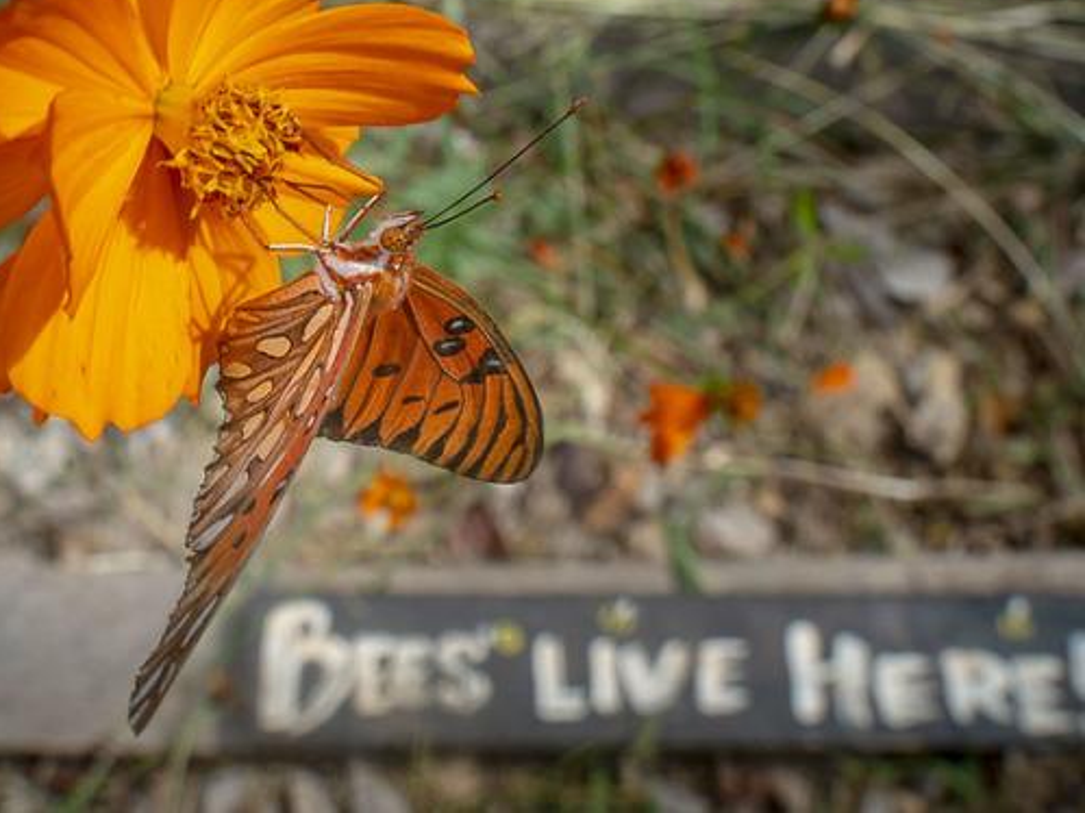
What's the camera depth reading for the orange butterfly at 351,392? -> 6.2 in
